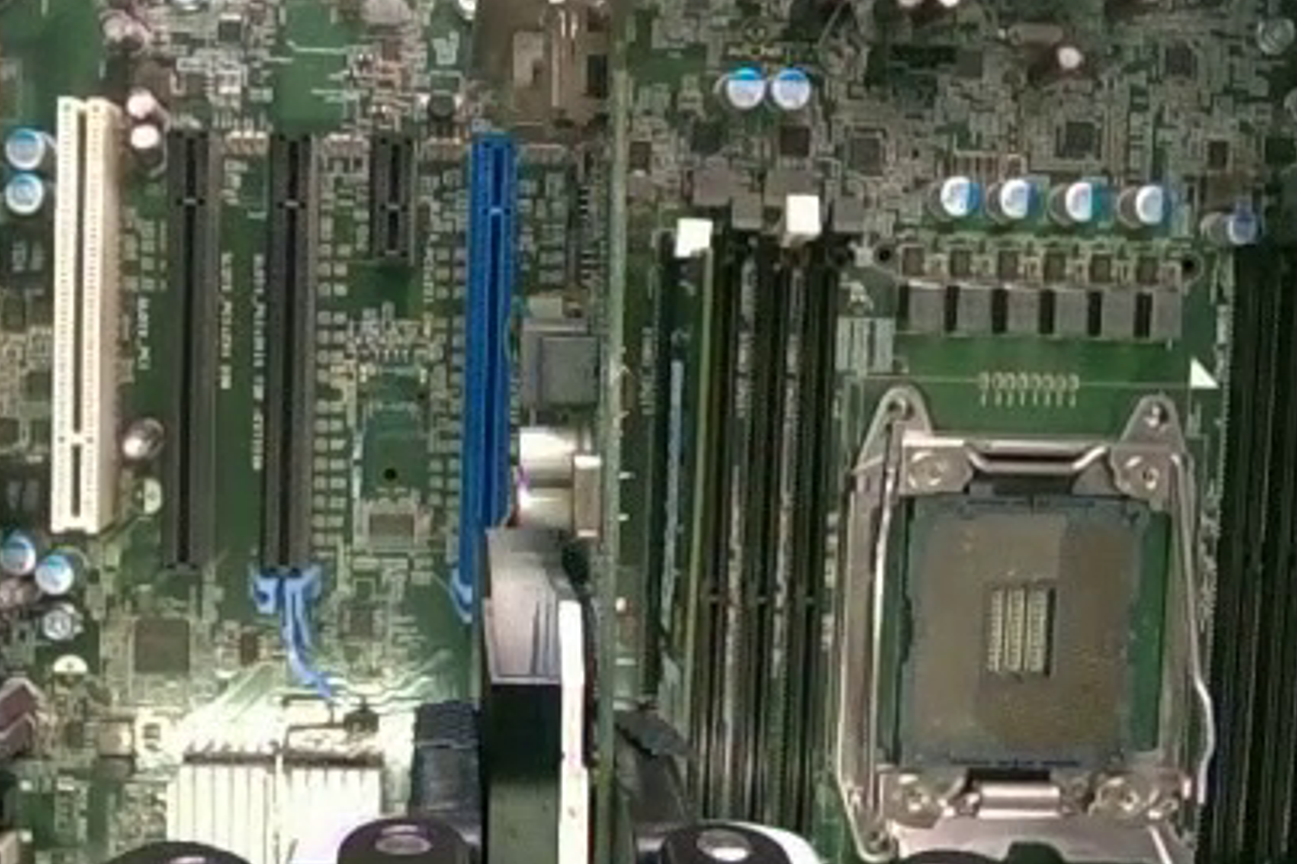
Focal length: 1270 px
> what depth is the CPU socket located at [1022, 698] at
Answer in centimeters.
around 27.0 cm
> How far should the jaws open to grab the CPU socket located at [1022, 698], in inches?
around 3.1 in
